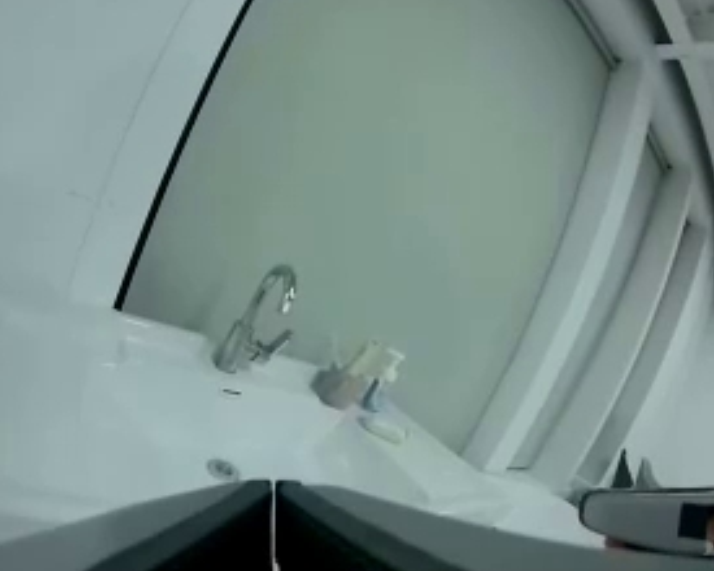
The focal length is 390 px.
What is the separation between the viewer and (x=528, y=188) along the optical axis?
150.6 centimetres

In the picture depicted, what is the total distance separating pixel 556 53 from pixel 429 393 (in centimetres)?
145.3

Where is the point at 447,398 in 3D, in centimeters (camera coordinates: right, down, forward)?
(37.4, 45.1, 156.7)

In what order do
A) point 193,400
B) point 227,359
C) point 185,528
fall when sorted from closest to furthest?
point 185,528, point 193,400, point 227,359

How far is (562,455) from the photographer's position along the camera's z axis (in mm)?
2300

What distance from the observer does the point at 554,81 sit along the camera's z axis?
1467 millimetres

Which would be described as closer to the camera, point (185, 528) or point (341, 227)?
point (185, 528)

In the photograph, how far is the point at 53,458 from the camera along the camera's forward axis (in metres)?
0.32

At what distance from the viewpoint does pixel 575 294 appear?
1.62m

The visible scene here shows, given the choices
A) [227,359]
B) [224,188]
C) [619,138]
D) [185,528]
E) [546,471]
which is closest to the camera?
[185,528]

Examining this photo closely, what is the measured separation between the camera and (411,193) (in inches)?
46.54

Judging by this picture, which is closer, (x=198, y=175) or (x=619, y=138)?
(x=198, y=175)

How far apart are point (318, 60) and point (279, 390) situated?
0.81m

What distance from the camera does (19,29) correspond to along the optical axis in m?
0.44

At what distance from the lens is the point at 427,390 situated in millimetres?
1476

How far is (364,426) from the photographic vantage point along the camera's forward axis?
0.88 meters

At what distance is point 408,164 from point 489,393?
43.34 inches

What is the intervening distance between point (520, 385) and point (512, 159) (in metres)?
0.92

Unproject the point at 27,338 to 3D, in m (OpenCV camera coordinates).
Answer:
(-0.514, 0.085, 0.476)

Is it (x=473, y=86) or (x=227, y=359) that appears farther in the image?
(x=473, y=86)

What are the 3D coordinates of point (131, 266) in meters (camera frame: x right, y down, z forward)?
(-0.505, -0.047, 0.784)

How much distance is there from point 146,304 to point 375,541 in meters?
0.90

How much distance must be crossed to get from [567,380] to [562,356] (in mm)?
632
